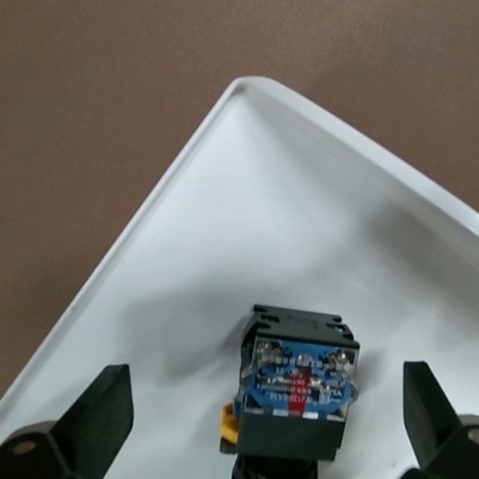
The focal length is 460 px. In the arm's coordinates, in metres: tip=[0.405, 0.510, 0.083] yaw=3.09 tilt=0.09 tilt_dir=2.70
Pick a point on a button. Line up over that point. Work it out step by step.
Button: pixel (265, 398)
Going straight down, the gripper lands at: (267, 370)
Offset right in the picture ≈ 0.000 m
Offset up in the picture ≈ 0.005 m, ignoring height (the point only appears below the landing spot because of the viewpoint)
Picture right, in the arm's axes = (cos(yaw), sin(yaw)) = (cos(3.09), sin(3.09)) = (-0.999, 0.052)
Picture up, in the arm's axes = (-sin(yaw), cos(yaw)) = (-0.052, -0.999)
Move = offset right · picture right + offset up · picture up = 0.000 · (-0.999, 0.052) + 0.005 · (-0.052, -0.999) = (0.000, -0.005) m
Goal = tip + move = (0.405, 0.510) + (0.000, -0.005) = (0.405, 0.505) m
Length of the move = √(0.000² + (-0.005)²) = 0.005 m
Lined up already (within 0.02 m)? 0.005 < 0.02, so yes
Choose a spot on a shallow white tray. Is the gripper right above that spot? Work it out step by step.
Shallow white tray: pixel (272, 214)
Going straight down, the gripper lands at: (267, 370)
Offset right in the picture ≈ 0.004 m
Offset up in the picture ≈ 0.056 m
Picture right, in the arm's axes = (cos(yaw), sin(yaw)) = (cos(3.09), sin(3.09)) = (-0.999, 0.052)
Picture up, in the arm's axes = (-sin(yaw), cos(yaw)) = (-0.052, -0.999)
Move = offset right · picture right + offset up · picture up = 0.004 · (-0.999, 0.052) + 0.056 · (-0.052, -0.999) = (-0.007, -0.056) m
Goal = tip + move = (0.405, 0.510) + (-0.007, -0.056) = (0.398, 0.454) m
Length of the move = √((-0.007)² + (-0.056)²) = 0.056 m
Lined up (within 0.02 m)? 0.056 ≥ 0.02, so no
